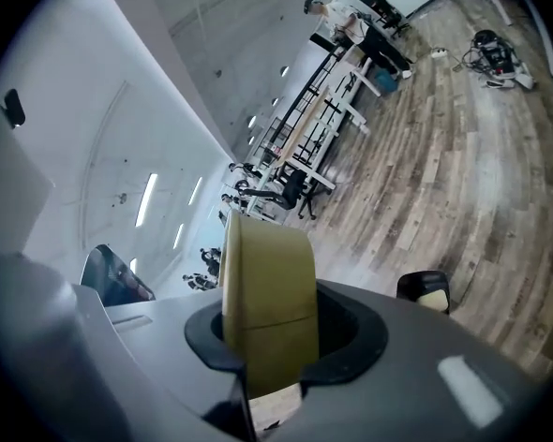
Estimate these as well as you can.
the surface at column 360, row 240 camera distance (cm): 103.6
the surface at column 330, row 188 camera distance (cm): 173.1
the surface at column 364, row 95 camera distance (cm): 180.9
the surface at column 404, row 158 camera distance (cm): 84.0
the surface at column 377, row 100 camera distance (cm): 139.3
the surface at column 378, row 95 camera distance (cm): 136.4
